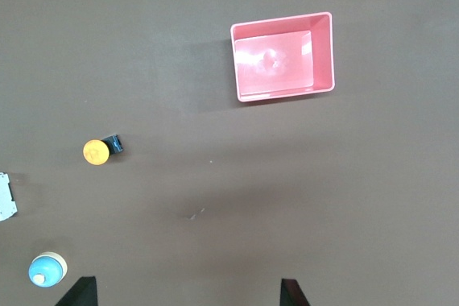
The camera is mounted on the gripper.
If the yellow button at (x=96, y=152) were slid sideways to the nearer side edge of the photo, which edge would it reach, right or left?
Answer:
left
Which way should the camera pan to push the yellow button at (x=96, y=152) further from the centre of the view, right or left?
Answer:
right
